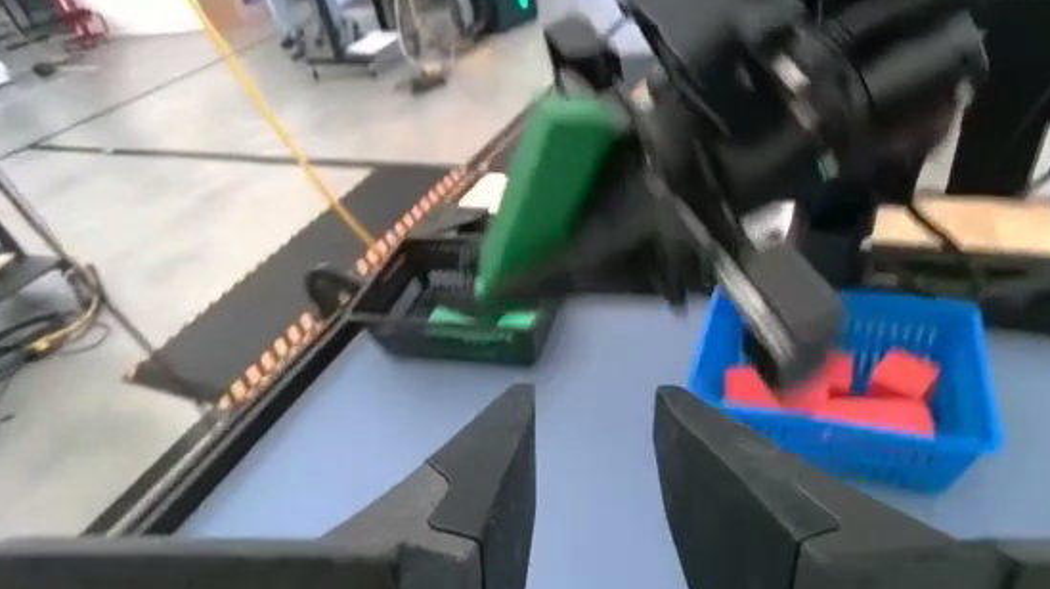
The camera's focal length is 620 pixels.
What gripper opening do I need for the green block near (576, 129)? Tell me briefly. Edge to edge, the green block near (576, 129) spans 1.1 inches.
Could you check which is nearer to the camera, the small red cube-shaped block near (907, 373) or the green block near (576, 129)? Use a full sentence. When the small red cube-shaped block near (907, 373) and the green block near (576, 129) are compared by distance to the camera, the closer is the green block.
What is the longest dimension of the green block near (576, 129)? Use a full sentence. The actual length of the green block near (576, 129) is close to 3.2 inches.
